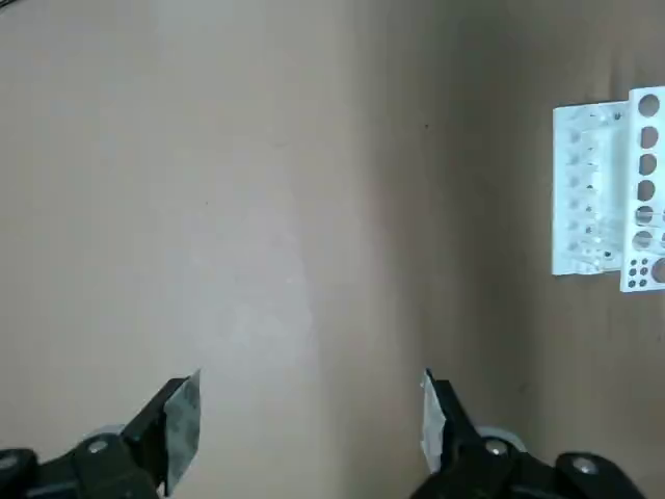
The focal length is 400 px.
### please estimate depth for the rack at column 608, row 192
51.0 cm.

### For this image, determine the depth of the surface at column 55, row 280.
54.5 cm.

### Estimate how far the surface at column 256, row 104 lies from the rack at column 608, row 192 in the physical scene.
46.2 cm.

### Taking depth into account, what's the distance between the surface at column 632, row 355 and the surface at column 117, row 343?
73.4 cm.

